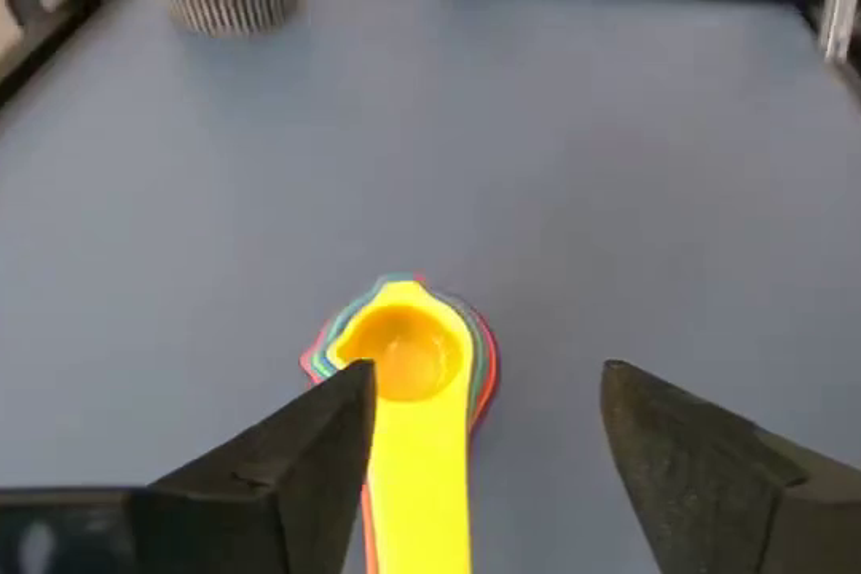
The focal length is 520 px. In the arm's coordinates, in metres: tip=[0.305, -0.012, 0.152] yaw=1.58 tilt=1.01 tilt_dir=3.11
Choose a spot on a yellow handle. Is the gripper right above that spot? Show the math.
Yellow handle: at (415, 480)
Spot straight below the gripper: (457, 515)
Gap right in the image ~ -0.016 m
Gap up in the image ~ 0.012 m
Image right, in the arm's axes = (cos(yaw), sin(yaw)) = (cos(1.58), sin(1.58)) = (-0.009, 1.000)
Image up, in the arm's axes = (-sin(yaw), cos(yaw)) = (-1.000, -0.009)
Move = gap right * image right + gap up * image up = -0.016 * (-0.009, 1.000) + 0.012 * (-1.000, -0.009) = (-0.012, -0.016) m
Target = tip + move = (0.305, -0.012) + (-0.012, -0.016) = (0.293, -0.028) m
Length of the move = sqrt((-0.012)**2 + (-0.016)**2) = 0.02000 m
Lined up (within 0.02 m)? 0.02000 >= 0.02, so no
